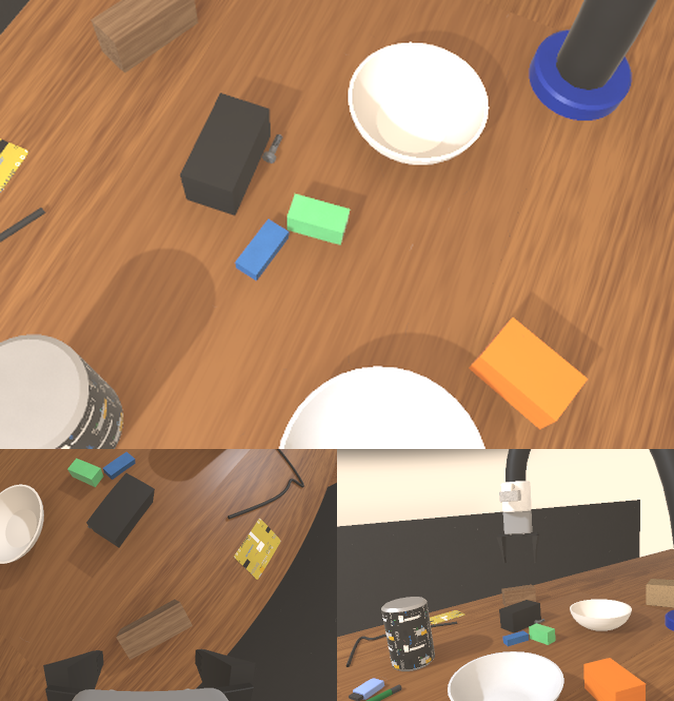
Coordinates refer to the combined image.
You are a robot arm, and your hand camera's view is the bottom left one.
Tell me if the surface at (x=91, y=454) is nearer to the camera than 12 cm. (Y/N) N
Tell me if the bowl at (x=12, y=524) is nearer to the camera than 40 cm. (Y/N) Y
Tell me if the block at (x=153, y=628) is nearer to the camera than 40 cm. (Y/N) Y
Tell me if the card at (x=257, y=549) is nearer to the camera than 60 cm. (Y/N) Y
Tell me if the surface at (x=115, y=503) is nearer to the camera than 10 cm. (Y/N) N
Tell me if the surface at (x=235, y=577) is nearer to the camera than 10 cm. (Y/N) N
